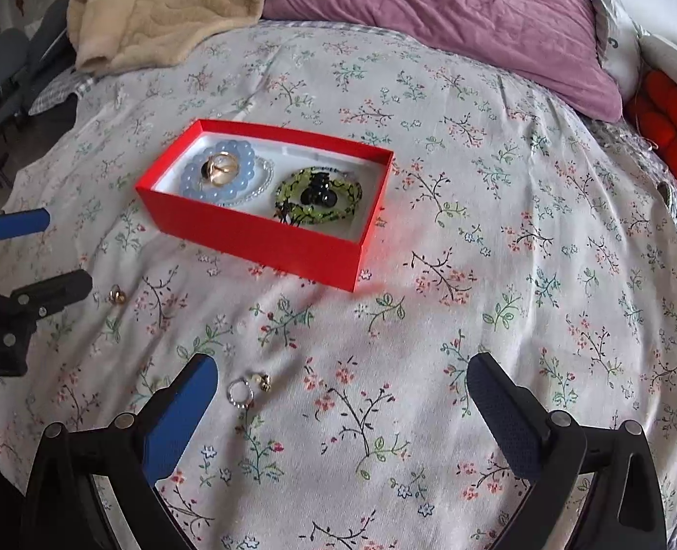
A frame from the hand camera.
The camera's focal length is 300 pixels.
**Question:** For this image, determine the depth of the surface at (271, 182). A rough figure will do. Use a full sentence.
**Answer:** Looking through the camera, the surface at (271, 182) is about 21 cm away.

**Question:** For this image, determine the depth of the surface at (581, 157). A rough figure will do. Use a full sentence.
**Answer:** Looking through the camera, the surface at (581, 157) is about 26 cm away.

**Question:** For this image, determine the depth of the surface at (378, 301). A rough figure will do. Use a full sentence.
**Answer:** Looking through the camera, the surface at (378, 301) is about 20 cm away.

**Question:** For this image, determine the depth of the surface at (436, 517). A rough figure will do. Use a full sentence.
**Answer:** Looking through the camera, the surface at (436, 517) is about 13 cm away.

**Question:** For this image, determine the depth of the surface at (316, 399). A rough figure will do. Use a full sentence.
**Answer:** Looking through the camera, the surface at (316, 399) is about 17 cm away.

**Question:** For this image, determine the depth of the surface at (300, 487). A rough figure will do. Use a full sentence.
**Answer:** Looking through the camera, the surface at (300, 487) is about 14 cm away.

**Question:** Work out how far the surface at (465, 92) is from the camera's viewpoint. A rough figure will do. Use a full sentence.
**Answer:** The depth of the surface at (465, 92) is 31 cm.

